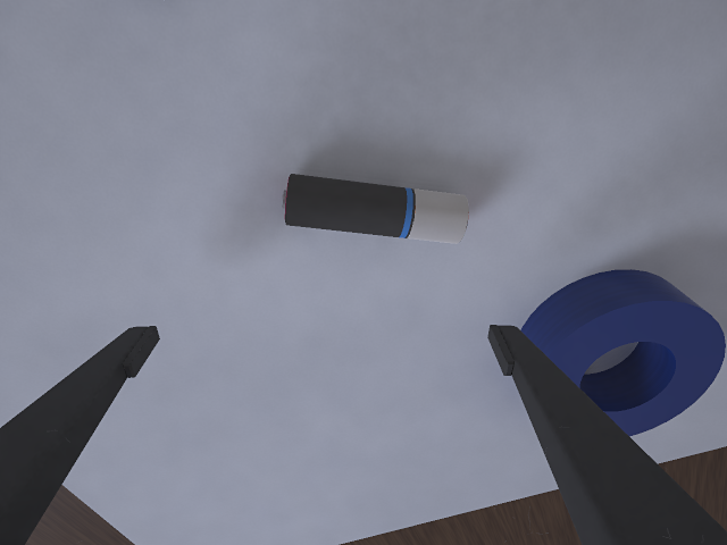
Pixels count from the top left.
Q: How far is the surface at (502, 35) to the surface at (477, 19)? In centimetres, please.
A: In the real scene, the surface at (502, 35) and the surface at (477, 19) are separated by 0.8 cm, point to point.
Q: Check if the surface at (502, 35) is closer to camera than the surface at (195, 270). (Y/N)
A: Y
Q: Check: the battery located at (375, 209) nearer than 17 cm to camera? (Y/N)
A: Y
